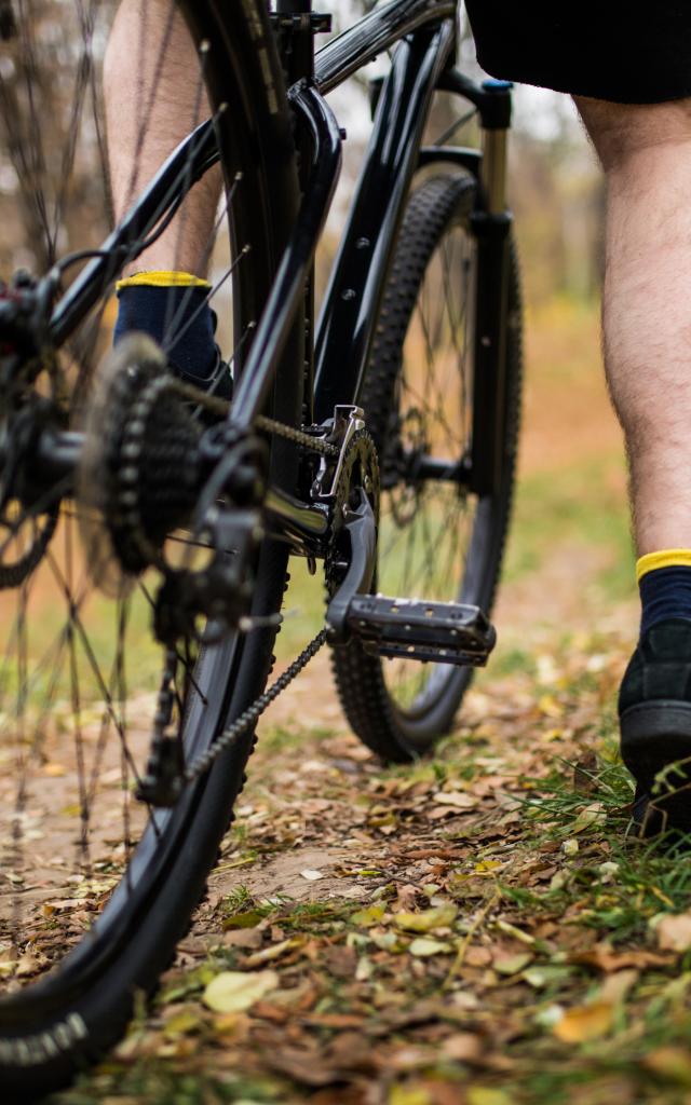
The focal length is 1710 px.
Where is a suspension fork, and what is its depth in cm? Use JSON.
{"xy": [490, 282], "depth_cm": 212.3}
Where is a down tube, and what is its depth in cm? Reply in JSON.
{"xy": [375, 219], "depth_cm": 166.3}
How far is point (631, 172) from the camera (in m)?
1.491
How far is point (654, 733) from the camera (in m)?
1.348
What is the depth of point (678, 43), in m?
1.454
